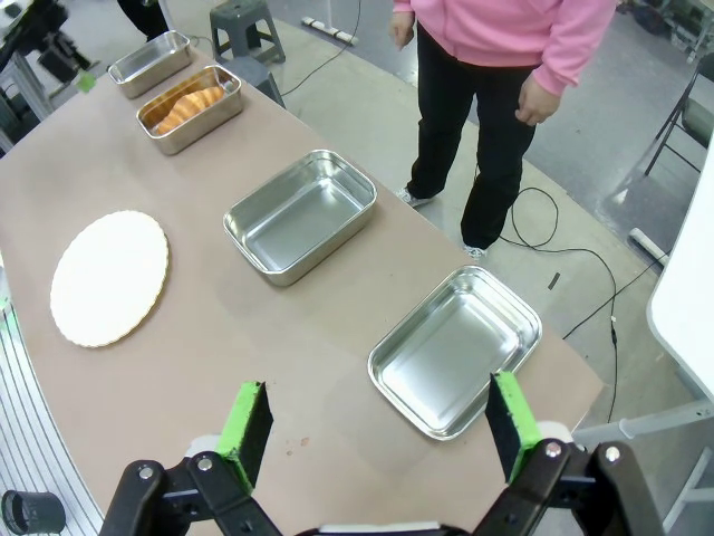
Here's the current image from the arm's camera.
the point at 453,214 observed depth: 1.62m
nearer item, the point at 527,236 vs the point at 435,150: the point at 435,150
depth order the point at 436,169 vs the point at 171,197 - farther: the point at 436,169
